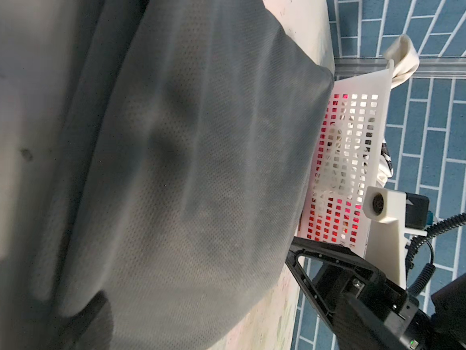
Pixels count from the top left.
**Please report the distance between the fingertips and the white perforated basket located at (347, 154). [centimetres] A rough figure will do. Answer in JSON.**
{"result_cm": 40}

